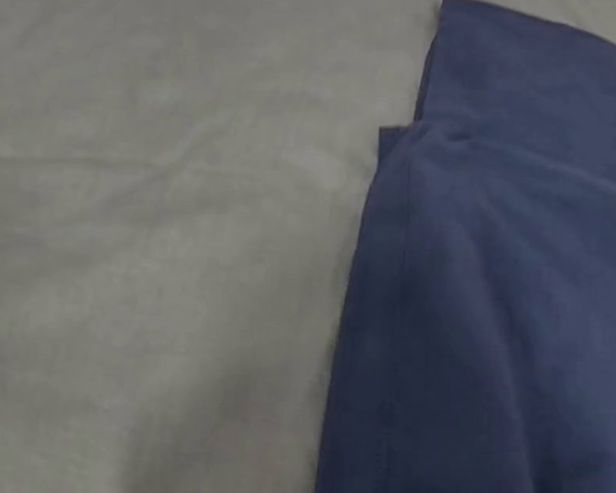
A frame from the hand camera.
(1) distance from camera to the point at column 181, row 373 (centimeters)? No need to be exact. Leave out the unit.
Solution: 13
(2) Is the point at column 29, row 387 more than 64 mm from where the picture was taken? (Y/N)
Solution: Y
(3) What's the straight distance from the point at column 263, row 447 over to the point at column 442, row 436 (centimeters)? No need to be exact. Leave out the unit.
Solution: 6
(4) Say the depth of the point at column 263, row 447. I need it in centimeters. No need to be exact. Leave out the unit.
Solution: 11
